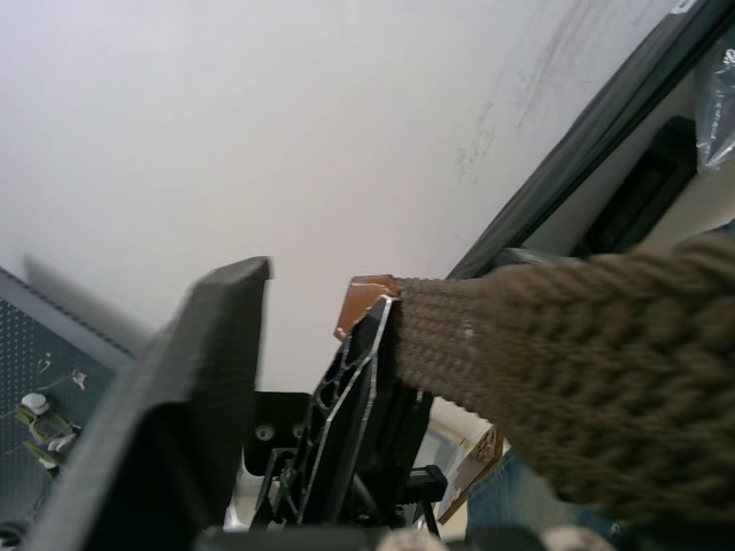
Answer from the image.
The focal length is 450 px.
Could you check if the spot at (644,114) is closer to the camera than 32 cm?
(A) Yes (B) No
(B)
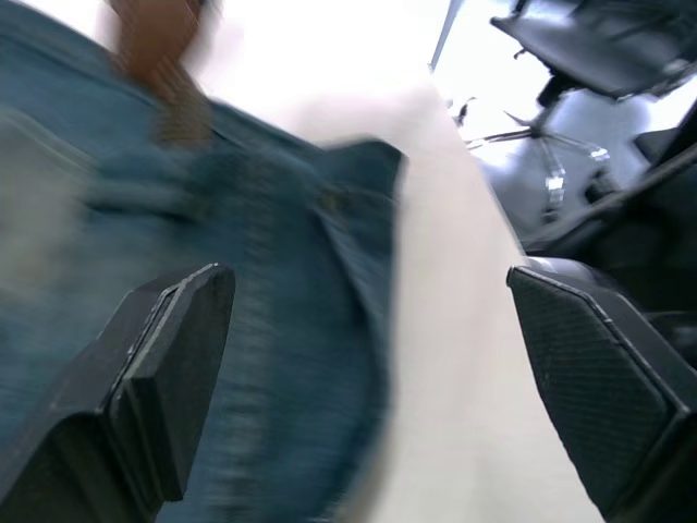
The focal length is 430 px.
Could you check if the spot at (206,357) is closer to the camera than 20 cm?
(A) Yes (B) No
(A)
